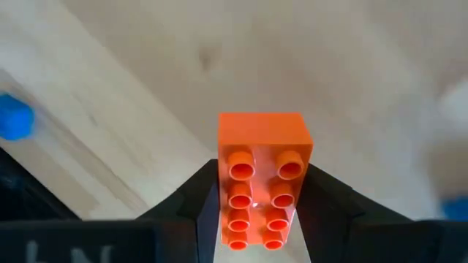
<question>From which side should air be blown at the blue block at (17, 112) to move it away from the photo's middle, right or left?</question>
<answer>right</answer>
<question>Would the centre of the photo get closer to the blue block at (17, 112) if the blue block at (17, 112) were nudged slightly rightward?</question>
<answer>yes</answer>
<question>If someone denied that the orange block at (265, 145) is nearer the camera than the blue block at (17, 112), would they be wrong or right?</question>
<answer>wrong</answer>
